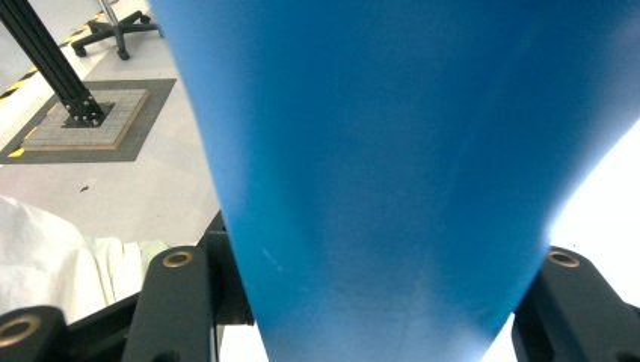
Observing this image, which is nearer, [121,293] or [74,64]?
[121,293]

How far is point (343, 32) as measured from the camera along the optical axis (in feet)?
0.112

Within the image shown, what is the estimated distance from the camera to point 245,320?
0.083 meters

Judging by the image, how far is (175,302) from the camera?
6.2cm

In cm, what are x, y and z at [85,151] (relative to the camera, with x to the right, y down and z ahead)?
(-98.2, -12.8, 136.8)

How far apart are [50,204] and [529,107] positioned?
5.020 feet

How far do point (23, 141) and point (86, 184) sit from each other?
1.627 feet

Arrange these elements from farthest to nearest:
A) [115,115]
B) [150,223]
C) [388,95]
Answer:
1. [115,115]
2. [150,223]
3. [388,95]

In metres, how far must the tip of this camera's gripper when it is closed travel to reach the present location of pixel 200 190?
1.168

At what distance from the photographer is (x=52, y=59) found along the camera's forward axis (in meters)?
1.368

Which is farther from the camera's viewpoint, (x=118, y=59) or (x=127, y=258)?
(x=118, y=59)

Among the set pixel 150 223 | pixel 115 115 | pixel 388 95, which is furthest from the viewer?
pixel 115 115

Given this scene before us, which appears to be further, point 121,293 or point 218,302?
point 121,293

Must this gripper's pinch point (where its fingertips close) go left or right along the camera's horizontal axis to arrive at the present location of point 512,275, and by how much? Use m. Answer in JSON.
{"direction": "right", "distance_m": 0.027}

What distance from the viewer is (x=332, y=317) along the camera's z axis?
0.219 ft

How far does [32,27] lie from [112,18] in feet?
3.046

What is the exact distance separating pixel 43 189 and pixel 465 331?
159.3cm

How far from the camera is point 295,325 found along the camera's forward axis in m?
0.072

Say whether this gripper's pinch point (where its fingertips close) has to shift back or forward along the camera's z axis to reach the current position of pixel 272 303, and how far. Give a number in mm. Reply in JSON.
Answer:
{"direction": "back", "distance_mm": 42}

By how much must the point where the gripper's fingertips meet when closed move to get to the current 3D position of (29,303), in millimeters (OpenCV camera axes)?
(-254, 95, 163)

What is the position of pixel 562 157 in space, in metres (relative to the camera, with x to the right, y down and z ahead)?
(0.032, -0.003, 0.043)

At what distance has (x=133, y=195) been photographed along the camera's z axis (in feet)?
3.921

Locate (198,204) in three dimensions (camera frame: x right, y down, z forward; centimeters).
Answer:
(-42.2, 7.9, 115.0)

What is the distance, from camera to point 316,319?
6.8 cm

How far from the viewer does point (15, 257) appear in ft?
0.995

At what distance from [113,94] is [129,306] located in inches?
75.50

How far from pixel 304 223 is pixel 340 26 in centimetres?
2.9
